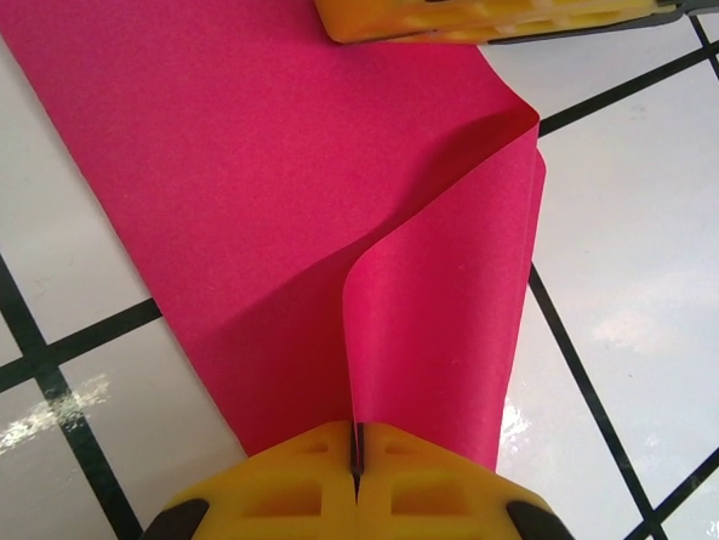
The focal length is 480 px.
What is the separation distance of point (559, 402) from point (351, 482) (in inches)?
2.67

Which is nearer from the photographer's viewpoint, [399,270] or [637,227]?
[399,270]

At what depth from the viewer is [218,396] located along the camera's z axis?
8.9 cm

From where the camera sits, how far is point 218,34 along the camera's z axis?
99 mm

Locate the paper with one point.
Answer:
(269, 160)

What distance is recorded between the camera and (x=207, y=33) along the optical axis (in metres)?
0.098

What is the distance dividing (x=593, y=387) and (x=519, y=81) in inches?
3.15

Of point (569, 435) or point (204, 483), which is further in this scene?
point (569, 435)

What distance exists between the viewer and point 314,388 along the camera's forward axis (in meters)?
0.095

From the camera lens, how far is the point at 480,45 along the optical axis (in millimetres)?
122

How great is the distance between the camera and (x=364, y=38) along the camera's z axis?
3.89 inches

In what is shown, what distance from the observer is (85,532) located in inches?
3.14

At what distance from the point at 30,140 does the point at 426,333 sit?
84 mm

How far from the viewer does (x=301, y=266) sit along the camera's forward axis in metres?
0.097

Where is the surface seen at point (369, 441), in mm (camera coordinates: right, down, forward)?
(2, 29, 81)

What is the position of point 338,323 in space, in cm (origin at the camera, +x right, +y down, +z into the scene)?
(-0.4, 1.1, 9.8)

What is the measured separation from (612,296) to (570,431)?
0.037 metres

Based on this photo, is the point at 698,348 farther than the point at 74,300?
Yes
